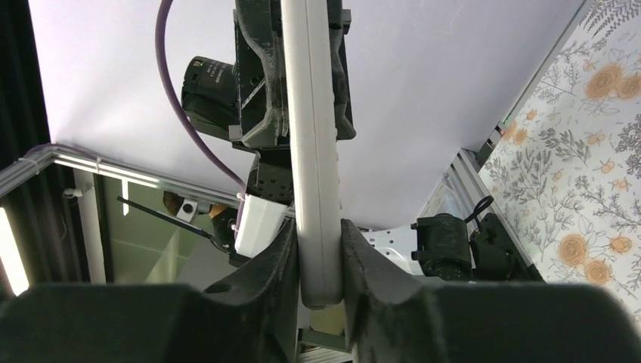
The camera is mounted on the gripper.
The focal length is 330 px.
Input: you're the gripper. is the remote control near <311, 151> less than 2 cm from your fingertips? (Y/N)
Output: N
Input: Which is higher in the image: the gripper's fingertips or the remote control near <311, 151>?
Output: the remote control near <311, 151>
